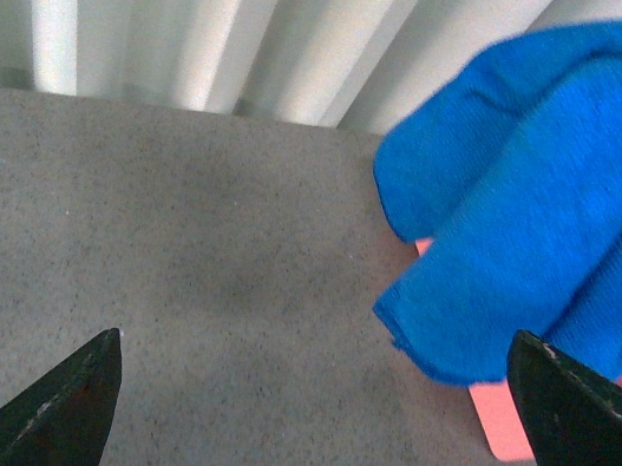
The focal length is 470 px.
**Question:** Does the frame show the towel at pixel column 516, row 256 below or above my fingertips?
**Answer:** The towel at pixel column 516, row 256 appears above the fingertips in the frame.

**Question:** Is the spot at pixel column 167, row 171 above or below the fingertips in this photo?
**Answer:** In the photo, the spot at pixel column 167, row 171 is above the fingertips.

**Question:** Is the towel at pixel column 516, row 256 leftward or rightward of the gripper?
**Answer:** Should be right.

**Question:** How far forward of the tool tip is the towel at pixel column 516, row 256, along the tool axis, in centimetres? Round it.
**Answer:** 9 centimetres.

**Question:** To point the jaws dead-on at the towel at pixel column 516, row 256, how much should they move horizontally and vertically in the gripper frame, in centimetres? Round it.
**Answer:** You'd move 10 centimetres to the right and 3 centimetres down.

